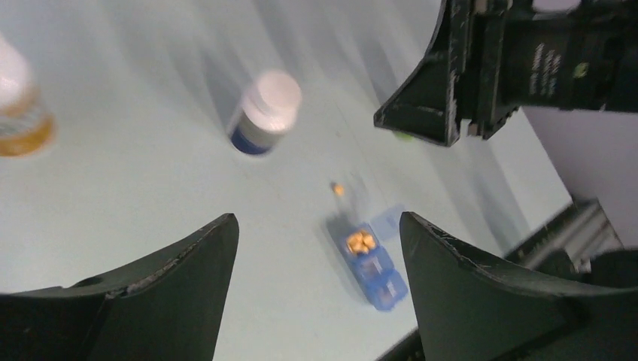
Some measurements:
How far is point (521, 61) from me, looking through this camera, in centimeters? Answer: 19.5 cm
How much farther from the camera is point (334, 196) than point (431, 238), in centimeters? Answer: 25.1 cm
Of the two, point (174, 331) and point (600, 37), which is closest to the camera? Answer: point (174, 331)
Point (162, 28) and point (195, 256): which is further from the camera? Answer: point (162, 28)
Not the pixel distance, the real one: how far is point (174, 331) from point (431, 238), in centimeters? Answer: 8.3 cm
